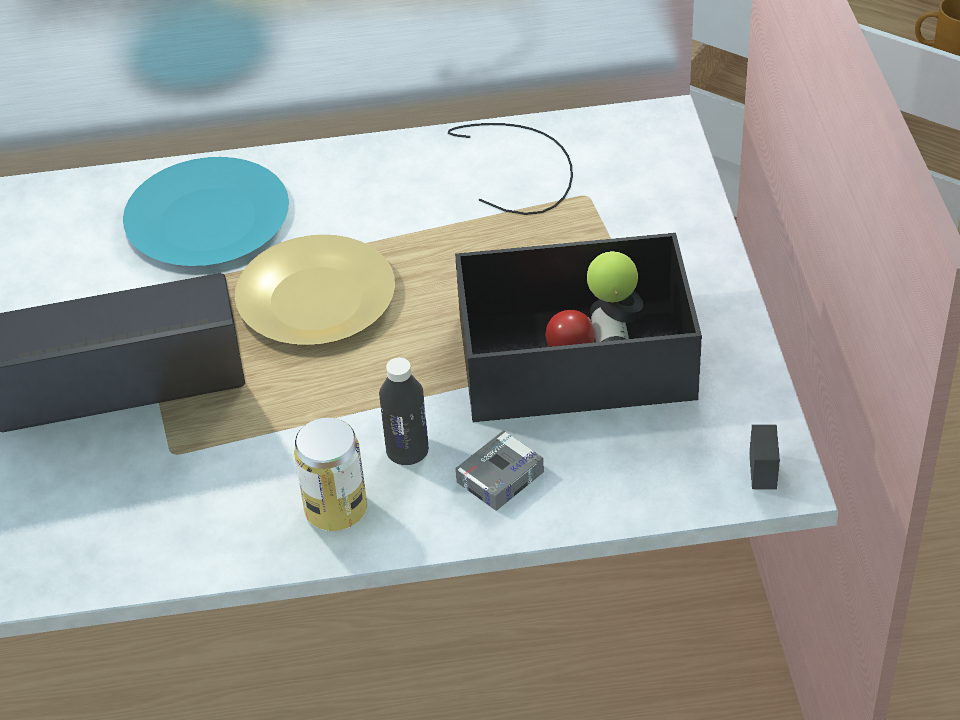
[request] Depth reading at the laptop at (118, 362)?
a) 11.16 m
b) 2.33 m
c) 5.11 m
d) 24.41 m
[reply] b
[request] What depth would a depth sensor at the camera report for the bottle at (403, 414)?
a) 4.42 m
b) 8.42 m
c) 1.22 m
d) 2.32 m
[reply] d
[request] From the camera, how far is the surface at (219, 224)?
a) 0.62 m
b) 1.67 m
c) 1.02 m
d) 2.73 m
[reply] d
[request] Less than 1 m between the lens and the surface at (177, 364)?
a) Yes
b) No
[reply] b
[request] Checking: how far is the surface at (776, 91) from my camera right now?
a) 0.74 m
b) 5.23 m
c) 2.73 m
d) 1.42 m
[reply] c
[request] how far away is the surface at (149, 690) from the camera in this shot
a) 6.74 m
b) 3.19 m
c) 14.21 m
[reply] b
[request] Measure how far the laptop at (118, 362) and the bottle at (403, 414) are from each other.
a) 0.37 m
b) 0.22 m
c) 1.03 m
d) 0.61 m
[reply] a
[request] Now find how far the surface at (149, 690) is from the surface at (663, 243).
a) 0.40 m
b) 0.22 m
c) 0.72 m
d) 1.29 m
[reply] d
